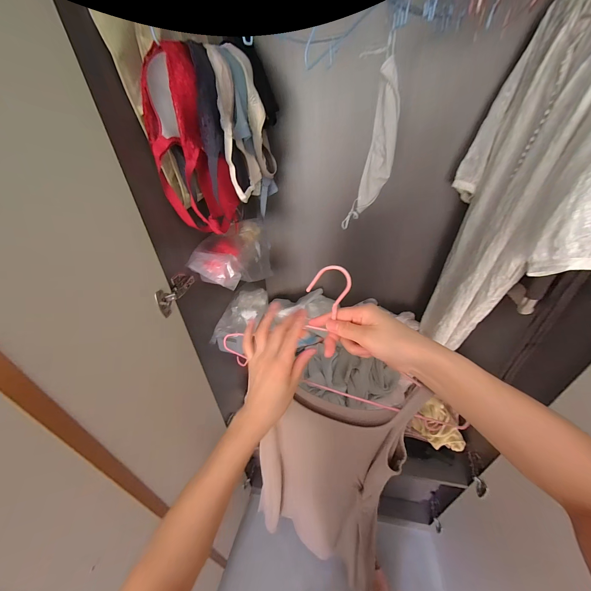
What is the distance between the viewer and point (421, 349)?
0.281 metres

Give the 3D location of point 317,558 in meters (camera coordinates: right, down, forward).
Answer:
(0.083, 1.019, 0.960)

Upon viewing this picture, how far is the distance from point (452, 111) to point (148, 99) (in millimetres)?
817

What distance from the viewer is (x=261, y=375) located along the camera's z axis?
1.114 ft

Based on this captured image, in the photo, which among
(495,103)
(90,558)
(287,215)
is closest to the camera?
(90,558)

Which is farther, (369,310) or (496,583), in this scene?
(496,583)

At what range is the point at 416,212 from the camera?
928 mm

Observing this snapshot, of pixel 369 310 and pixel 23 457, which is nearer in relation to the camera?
pixel 369 310

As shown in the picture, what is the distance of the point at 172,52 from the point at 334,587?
1.571m

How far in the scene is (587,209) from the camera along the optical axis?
393 millimetres

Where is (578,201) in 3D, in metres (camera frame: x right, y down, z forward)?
(0.456, -0.151, 0.400)

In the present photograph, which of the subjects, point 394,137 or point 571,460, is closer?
point 571,460

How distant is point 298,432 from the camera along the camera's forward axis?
953mm

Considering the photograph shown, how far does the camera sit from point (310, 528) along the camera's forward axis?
3.098ft

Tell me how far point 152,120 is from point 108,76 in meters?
0.068

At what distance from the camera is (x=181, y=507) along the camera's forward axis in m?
0.285

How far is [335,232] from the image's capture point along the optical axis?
1.056m

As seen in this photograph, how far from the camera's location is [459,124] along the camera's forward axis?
749 millimetres

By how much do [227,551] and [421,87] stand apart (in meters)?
1.798

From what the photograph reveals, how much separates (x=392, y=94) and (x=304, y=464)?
1.108 m

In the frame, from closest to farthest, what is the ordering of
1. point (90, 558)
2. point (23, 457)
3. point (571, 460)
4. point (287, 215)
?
point (571, 460), point (23, 457), point (90, 558), point (287, 215)

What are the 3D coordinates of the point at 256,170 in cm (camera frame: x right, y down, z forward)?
(-10.6, -34.6, 68.5)

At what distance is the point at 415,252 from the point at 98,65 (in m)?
0.994
